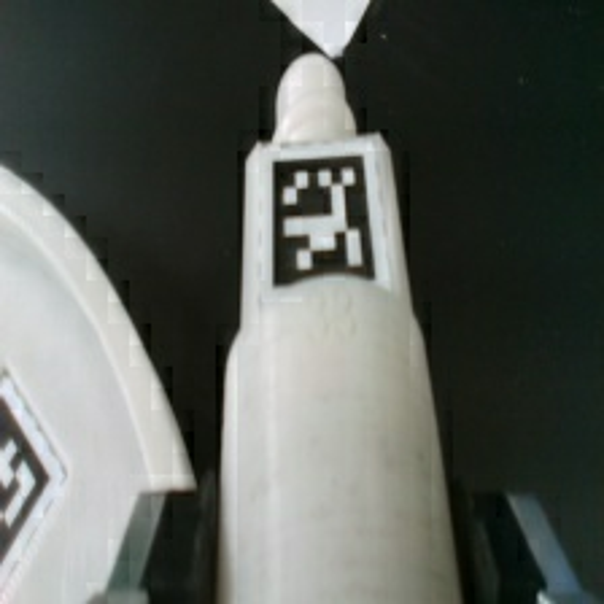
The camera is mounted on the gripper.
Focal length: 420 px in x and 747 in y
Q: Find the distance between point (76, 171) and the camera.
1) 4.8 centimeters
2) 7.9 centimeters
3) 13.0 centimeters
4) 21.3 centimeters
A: 3)
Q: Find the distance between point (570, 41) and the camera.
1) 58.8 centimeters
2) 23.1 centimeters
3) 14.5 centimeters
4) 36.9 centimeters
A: 3)
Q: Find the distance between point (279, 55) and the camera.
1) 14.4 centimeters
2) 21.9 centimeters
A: 1)
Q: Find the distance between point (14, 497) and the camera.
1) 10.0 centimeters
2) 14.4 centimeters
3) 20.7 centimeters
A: 1)
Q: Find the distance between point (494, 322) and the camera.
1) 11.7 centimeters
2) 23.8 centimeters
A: 1)
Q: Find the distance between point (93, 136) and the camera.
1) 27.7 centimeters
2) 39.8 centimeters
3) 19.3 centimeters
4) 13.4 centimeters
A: 4)
